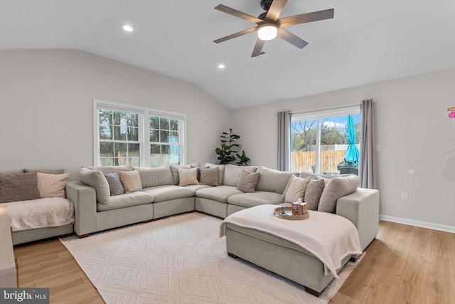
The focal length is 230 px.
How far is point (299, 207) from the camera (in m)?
2.28
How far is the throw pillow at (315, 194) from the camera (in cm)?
279.7
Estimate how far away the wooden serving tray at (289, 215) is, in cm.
232.5
